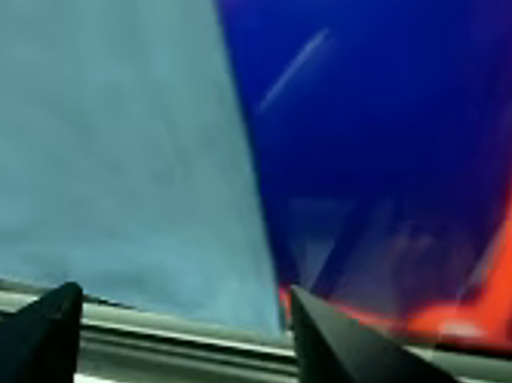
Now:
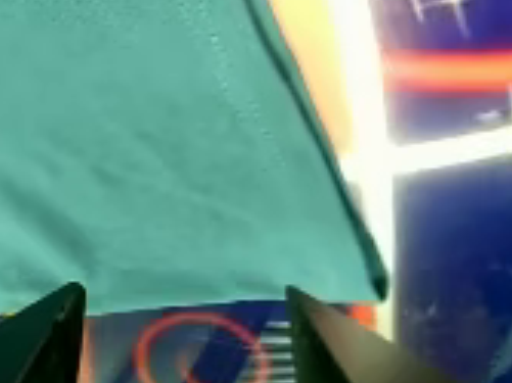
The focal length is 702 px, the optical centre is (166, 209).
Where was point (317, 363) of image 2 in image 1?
on the gripper
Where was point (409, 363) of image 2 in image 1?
on the gripper
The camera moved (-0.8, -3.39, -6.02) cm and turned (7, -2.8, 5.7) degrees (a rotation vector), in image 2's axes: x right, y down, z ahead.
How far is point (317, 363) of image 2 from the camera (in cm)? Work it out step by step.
Same point in image 1: it moves with the camera, so can't triangulate
Depth by eye ≈ 14.0 cm
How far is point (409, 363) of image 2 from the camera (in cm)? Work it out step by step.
Same point in image 1: it moves with the camera, so can't triangulate
Depth by eye ≈ 12.2 cm
